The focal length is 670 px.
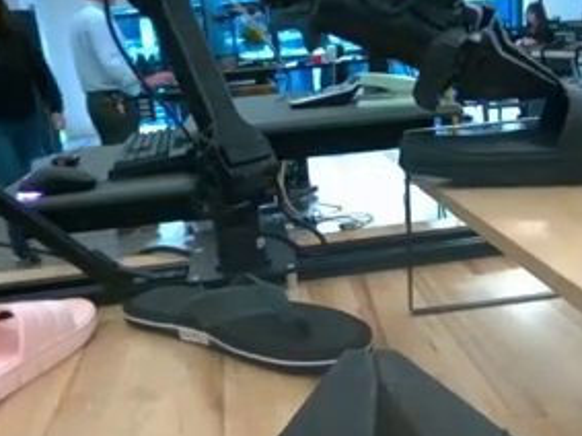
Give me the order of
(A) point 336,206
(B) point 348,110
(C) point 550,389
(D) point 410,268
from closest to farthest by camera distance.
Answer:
(C) point 550,389 → (D) point 410,268 → (A) point 336,206 → (B) point 348,110

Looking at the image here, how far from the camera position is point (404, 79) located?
110.9 cm

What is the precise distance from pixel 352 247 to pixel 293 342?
274 millimetres

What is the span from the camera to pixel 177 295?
2.313 ft

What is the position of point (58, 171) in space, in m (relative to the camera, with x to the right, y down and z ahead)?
(-0.370, -0.073, 1.089)

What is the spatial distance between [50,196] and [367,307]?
0.596 m

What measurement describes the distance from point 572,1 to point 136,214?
3781mm

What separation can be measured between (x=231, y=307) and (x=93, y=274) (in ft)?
0.793

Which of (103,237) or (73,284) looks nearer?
(73,284)

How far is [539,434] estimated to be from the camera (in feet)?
1.438

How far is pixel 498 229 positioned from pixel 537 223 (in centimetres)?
2.7

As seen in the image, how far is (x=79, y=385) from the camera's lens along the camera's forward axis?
1.901 feet

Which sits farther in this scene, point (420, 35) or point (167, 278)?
point (167, 278)

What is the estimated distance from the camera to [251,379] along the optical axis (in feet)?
1.830

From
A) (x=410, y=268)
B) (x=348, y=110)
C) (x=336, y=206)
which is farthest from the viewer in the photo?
(x=348, y=110)

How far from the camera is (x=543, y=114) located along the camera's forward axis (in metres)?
0.535

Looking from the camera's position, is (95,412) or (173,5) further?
(173,5)

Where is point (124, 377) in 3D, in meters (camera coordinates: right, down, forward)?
(-0.146, 0.140, 0.587)

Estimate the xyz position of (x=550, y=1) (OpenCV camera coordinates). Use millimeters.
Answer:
(1565, -1306, 4045)

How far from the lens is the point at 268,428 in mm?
483

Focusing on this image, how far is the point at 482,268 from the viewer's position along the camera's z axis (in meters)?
0.746

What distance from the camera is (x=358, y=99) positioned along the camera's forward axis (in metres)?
1.147

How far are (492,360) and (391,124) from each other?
56.9 cm
